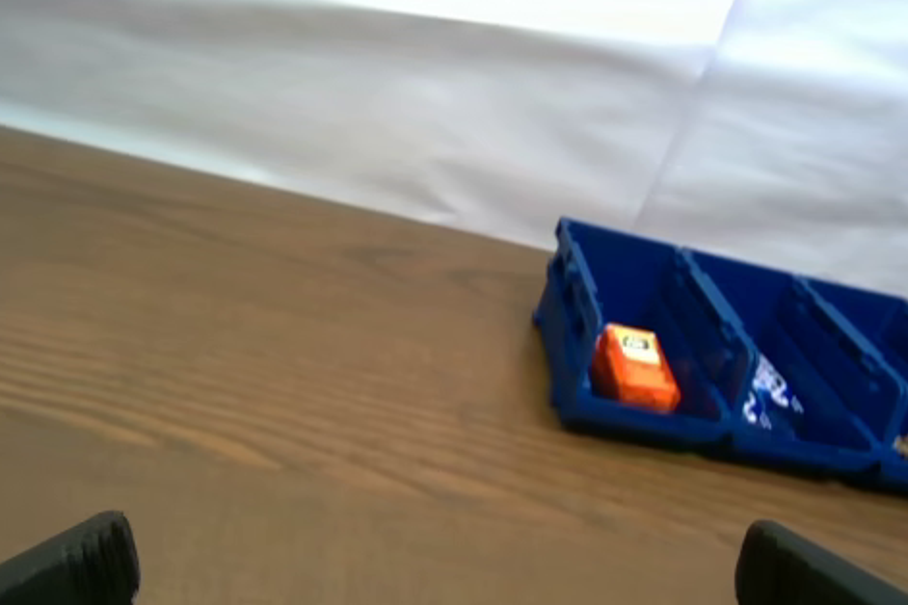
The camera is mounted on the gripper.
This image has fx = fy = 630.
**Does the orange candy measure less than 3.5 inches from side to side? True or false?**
True.

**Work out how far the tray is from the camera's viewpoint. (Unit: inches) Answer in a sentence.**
Relative to the camera, the tray sits at a depth of 16.7 inches.

